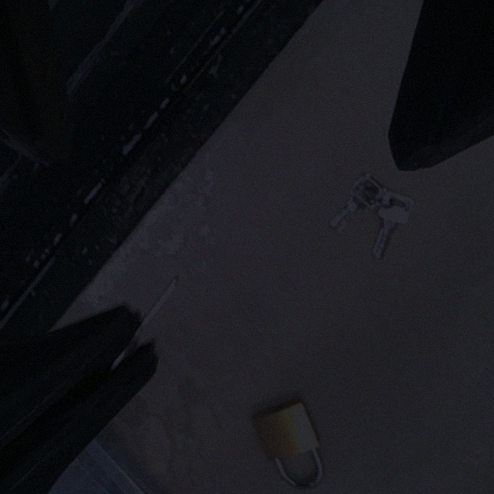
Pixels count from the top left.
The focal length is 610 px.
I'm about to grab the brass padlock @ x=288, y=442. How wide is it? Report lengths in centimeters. Roughly 3.7 cm.
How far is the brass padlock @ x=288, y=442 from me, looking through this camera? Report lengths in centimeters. Roughly 39.5 cm from the viewpoint.
